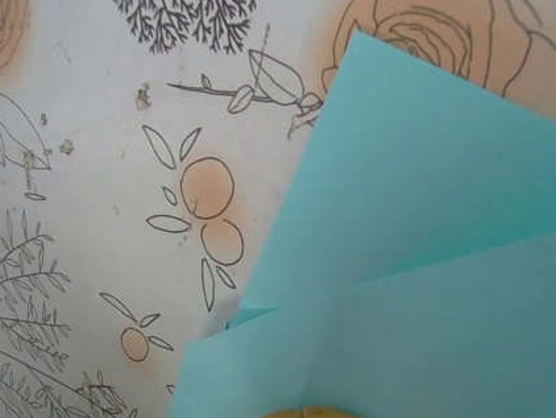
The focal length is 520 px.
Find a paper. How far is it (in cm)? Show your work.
Location: (426, 168)
Opposite edges: (415, 58), (468, 251)
Size in pixels = √((468 - 415)² + (251 - 58)²) = 200 px
True size ≈ 2.8 cm
Depth = focal length × true size / size in pixels = 520 × 2.8 / 200 = 7.3 cm
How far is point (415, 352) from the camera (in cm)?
7.8
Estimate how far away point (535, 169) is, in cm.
6.6
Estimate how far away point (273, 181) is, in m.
0.09
